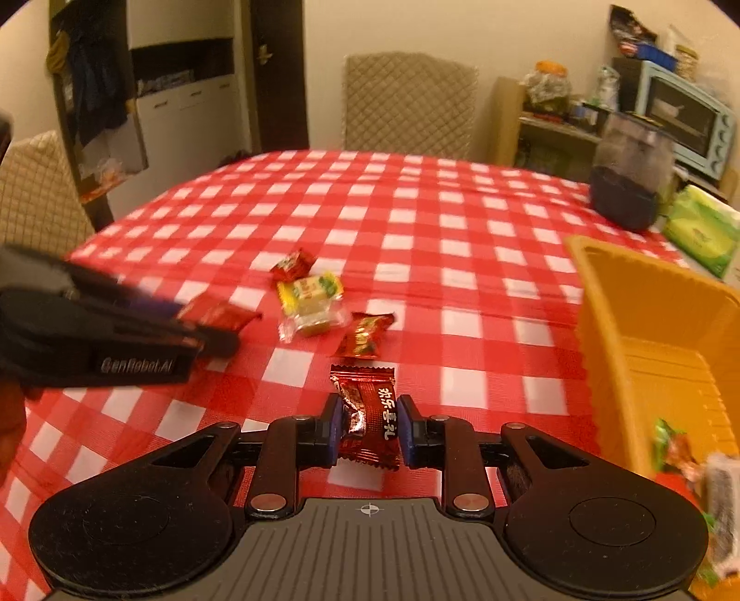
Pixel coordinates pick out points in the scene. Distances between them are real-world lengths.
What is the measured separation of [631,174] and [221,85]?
9.578 ft

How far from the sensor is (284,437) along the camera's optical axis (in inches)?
3.24

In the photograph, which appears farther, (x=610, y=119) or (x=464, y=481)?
(x=610, y=119)

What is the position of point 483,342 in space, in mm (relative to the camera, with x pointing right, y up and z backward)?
(78, -16, -227)

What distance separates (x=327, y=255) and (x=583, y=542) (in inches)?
11.41

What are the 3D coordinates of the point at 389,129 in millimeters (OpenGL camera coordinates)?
(69, 612, -995)

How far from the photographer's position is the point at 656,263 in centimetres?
19.7

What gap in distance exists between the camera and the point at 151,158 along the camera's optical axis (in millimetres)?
1743

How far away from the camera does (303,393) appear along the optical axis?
0.200 meters

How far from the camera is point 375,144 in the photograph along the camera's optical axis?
3.392 feet

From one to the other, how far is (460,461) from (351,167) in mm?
494

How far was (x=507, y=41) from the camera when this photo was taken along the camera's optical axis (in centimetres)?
86.5

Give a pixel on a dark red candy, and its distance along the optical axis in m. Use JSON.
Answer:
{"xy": [370, 419], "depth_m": 0.135}

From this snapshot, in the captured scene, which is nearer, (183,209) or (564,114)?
(183,209)

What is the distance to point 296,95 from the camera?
2487mm

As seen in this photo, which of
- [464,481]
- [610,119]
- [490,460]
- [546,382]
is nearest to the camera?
[464,481]

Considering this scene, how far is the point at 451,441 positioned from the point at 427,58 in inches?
45.13

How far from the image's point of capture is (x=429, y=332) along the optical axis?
234mm
